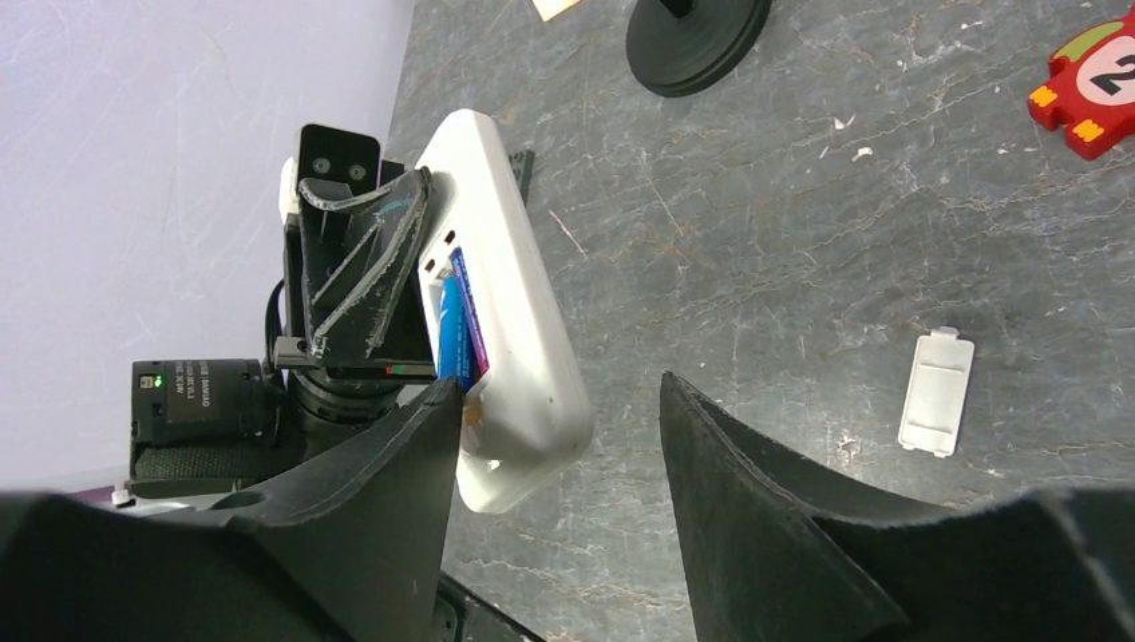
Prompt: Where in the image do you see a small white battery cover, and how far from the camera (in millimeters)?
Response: (934, 392), 278 mm

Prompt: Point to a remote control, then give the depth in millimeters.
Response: (515, 335), 148 mm

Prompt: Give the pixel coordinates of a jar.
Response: no jar in view

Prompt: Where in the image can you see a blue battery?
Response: (455, 328)

